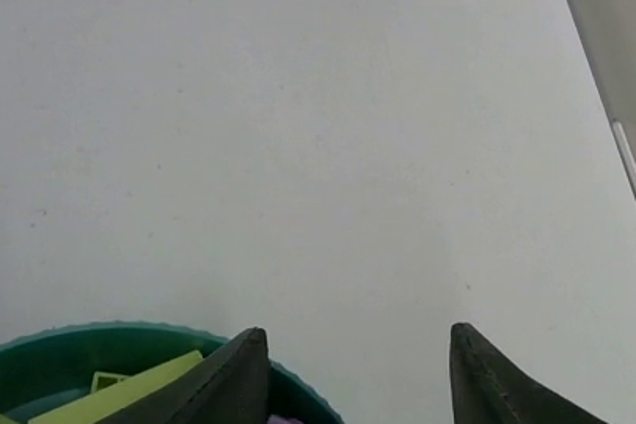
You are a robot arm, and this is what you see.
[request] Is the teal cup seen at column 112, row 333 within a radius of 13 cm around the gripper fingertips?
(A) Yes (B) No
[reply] A
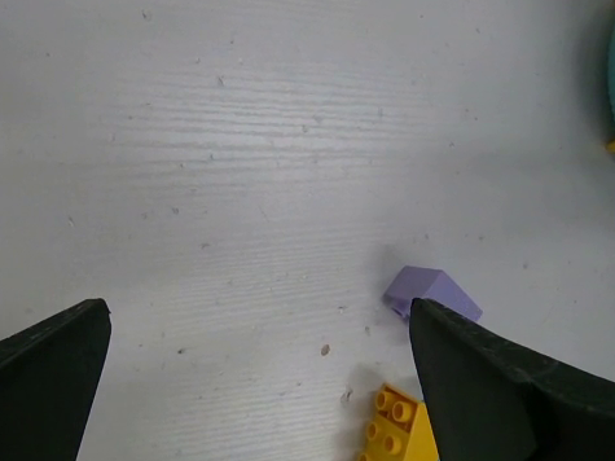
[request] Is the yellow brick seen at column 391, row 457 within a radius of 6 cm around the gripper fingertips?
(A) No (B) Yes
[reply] A
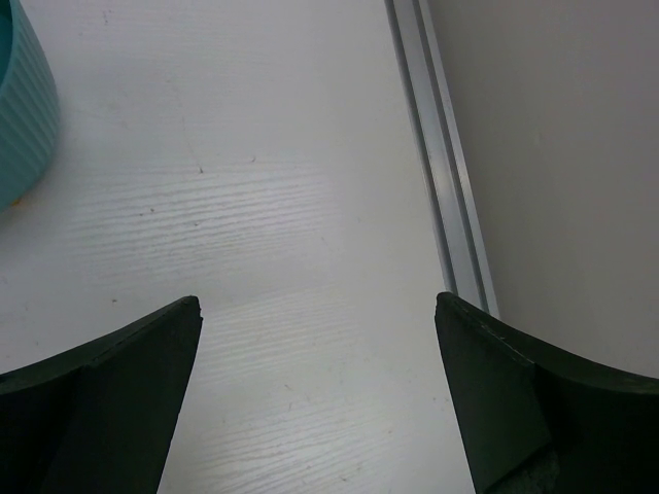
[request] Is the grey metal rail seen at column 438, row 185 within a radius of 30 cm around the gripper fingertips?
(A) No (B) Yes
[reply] B
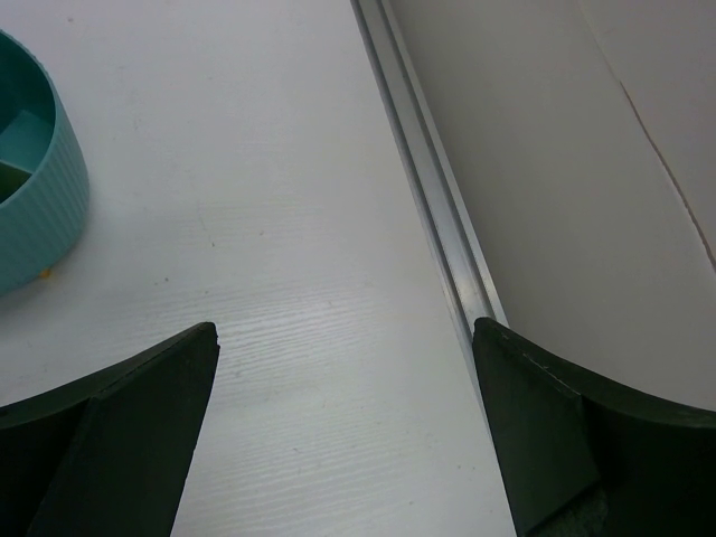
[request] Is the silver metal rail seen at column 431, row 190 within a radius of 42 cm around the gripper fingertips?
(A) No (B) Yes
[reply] B
